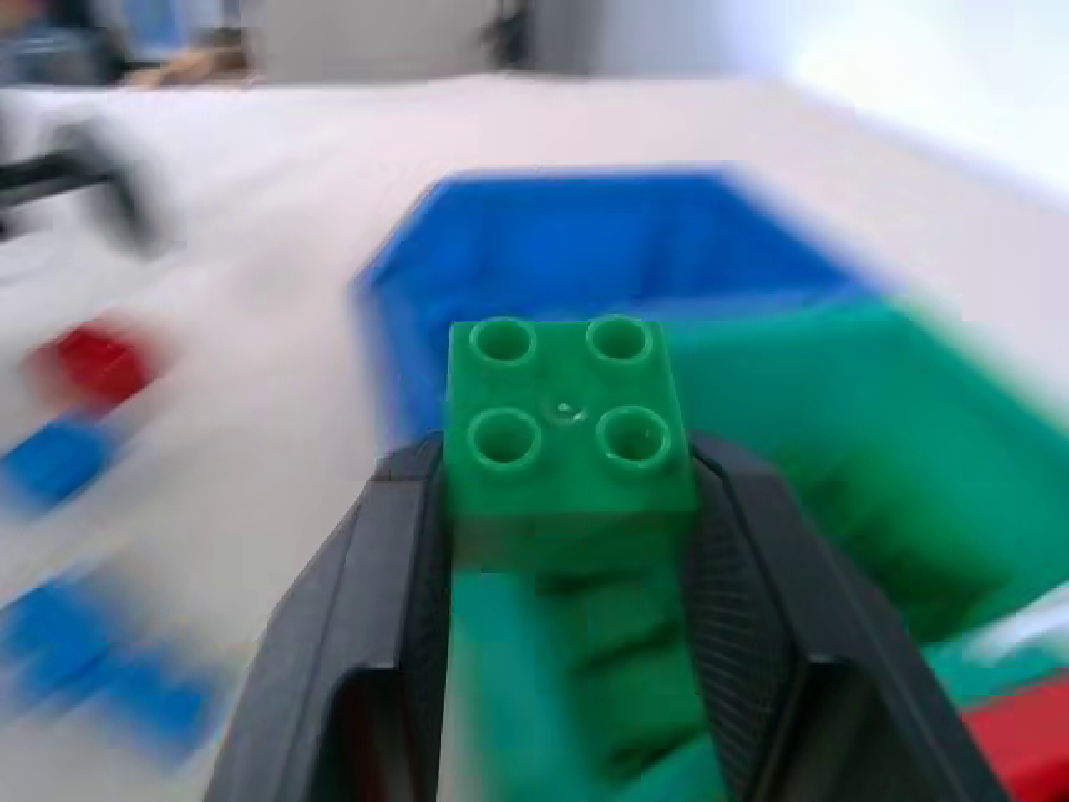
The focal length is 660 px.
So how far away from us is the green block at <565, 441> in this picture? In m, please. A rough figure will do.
Depth: 0.09 m.
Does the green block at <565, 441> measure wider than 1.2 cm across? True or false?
true
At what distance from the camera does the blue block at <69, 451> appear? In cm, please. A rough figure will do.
Depth: 23 cm.
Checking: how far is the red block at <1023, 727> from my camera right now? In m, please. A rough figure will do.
Its depth is about 0.11 m.
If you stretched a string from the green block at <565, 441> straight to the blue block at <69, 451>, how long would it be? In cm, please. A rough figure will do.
Approximately 22 cm.
